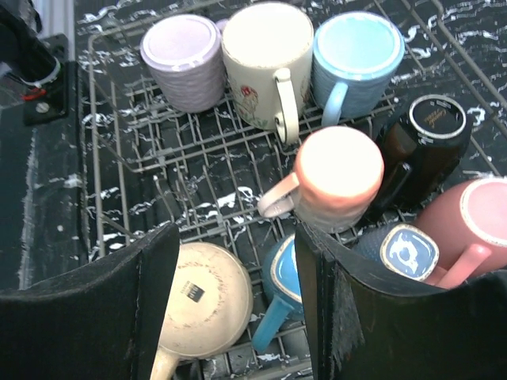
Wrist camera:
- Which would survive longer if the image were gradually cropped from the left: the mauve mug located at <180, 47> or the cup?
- the cup
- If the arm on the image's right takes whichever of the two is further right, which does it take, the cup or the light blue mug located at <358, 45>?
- the light blue mug
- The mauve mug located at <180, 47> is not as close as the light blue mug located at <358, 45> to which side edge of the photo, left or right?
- right
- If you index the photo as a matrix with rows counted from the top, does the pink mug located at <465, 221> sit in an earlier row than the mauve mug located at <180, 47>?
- no
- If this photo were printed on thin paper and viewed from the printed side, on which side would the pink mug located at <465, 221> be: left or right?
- right
